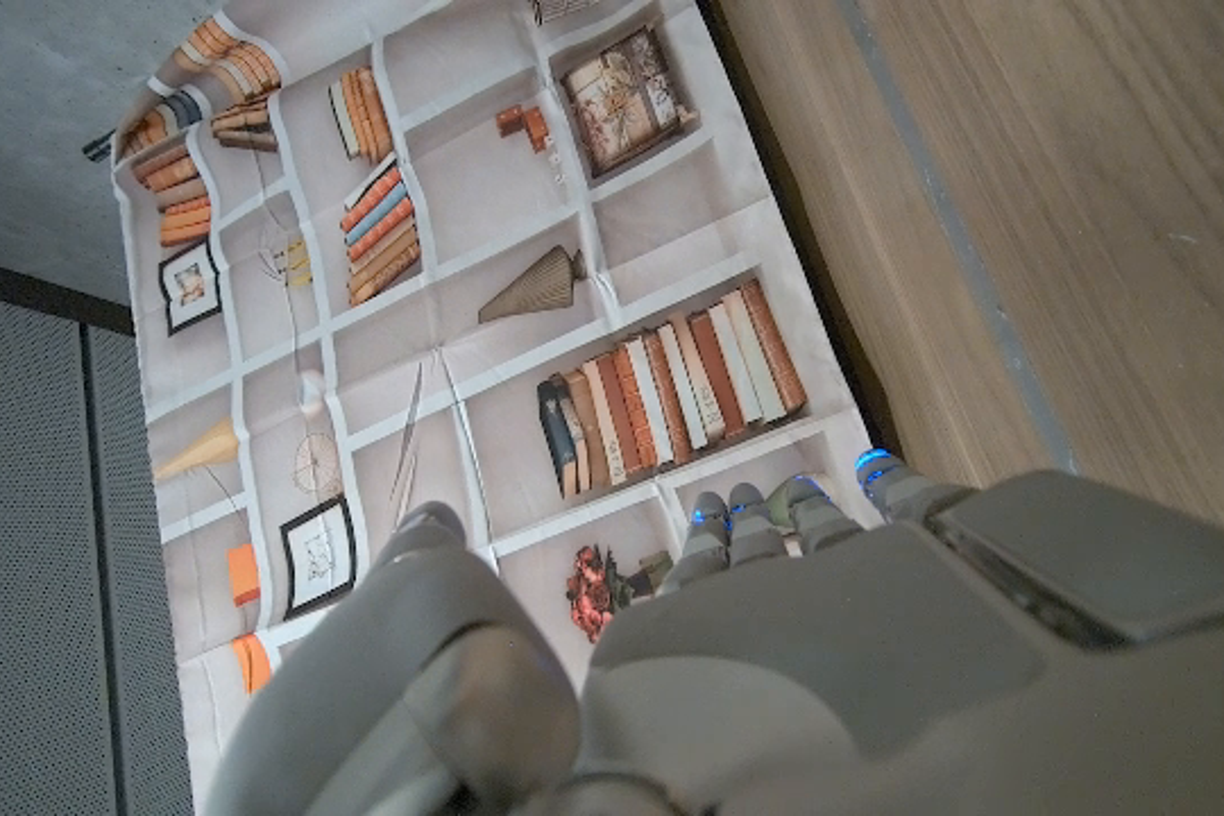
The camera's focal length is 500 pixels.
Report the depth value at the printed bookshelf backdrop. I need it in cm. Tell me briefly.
It's roughly 57.8 cm from the lens.
